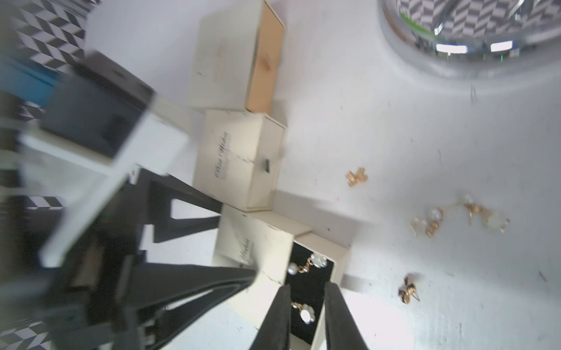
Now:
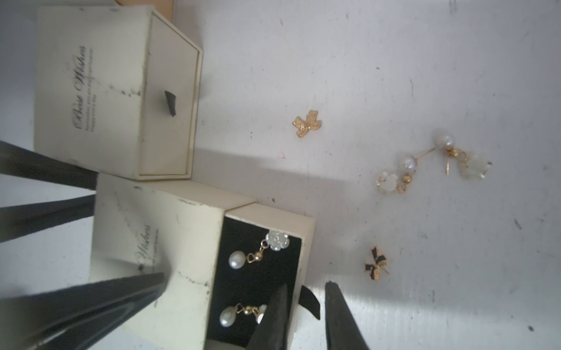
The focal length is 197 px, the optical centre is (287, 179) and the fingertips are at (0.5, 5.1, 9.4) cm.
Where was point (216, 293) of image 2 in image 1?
[282, 289]
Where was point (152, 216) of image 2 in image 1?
[251, 234]
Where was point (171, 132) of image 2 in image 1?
[264, 181]
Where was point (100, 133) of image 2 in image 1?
[228, 181]
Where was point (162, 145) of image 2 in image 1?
[258, 188]
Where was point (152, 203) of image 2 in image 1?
[251, 226]
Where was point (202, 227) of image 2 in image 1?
[279, 245]
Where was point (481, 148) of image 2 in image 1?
[500, 207]
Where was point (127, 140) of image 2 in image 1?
[243, 187]
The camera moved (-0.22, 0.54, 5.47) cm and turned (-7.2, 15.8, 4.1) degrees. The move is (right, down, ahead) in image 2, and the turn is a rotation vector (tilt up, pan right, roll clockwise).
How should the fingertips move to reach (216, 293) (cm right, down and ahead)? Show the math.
Same point in image 1: (282, 289)
Lens distortion: small, but non-square pixels can throw off triangulation
Depth ≈ 12.5 cm
Right of the camera ≈ -4.5 cm
Down from the camera ≈ 6.8 cm
From the fingertips = (right, down, depth) − fingertips = (-4.5, 6.8, 12.5) − (0.5, 5.1, 9.4) = (-5.0, 1.7, 3.1) cm
Would the fingertips close on that exact spot? no
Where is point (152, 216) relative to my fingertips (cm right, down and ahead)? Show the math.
Same point in image 1: (251, 234)
Lens distortion: small
With the camera's turn undone = (251, 234) rotated by (7.2, -15.8, -4.1) degrees = (196, 216)
Parallax in x = 196 − 152 = 44 px
Pixels from centre = 196 − 287 = -91 px
Depth = (focal length × move right − pixels from centre × move ahead) ÷ parallax = (197 × (-0.22) − (-91) × 5.47) ÷ 44 = (-43.34 − (-497.77)) ÷ 44 = 454.43 ÷ 44 = 10.3 cm
Right of the camera = (x − centre x) × depth ÷ focal length = (152 − 287) × 10.3 ÷ 197 = -7.1 cm
Down from the camera = (y − centre y) × depth ÷ focal length = (216 − 179) × 10.3 ÷ 197 = 1.9 cm
From the fingertips = (right, down, depth) − fingertips = (-7.1, 1.9, 10.3) − (0.5, 5.1, 9.4) = (-7.6, -3.2, 0.9) cm
Would the fingertips close on that exact spot? no
